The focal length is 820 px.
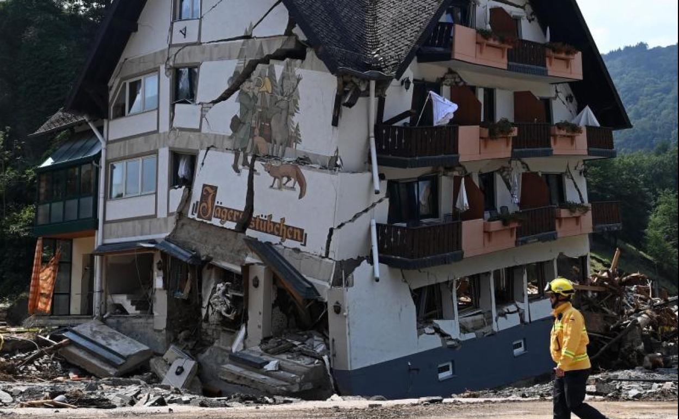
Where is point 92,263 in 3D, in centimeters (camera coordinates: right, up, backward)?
(-870, -190, -2897)

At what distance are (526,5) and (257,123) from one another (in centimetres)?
982

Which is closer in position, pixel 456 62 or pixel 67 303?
pixel 456 62

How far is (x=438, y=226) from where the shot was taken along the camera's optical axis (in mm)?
19531

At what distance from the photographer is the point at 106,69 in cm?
2542

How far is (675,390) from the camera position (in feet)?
48.9

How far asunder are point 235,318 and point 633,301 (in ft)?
44.5

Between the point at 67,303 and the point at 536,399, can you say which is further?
the point at 67,303

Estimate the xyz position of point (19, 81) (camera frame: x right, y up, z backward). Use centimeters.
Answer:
(-1252, 501, -3219)

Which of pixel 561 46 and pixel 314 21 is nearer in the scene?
pixel 314 21

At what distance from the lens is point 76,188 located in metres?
27.0

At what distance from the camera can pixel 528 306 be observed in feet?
80.5

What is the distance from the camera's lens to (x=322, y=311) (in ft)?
64.4

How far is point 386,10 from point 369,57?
107 inches

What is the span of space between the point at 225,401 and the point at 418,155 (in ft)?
24.3

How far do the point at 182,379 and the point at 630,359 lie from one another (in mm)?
12703

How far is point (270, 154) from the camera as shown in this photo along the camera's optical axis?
67.7ft

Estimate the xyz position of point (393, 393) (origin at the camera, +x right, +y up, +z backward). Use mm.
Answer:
(1251, -4286, -19219)

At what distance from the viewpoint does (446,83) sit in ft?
72.0

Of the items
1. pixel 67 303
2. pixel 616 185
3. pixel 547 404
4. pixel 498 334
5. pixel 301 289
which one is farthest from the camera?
pixel 616 185

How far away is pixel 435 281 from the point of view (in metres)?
20.9

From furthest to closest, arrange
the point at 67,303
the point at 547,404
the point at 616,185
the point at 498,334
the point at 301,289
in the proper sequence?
the point at 616,185, the point at 67,303, the point at 498,334, the point at 301,289, the point at 547,404

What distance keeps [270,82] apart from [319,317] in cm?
601
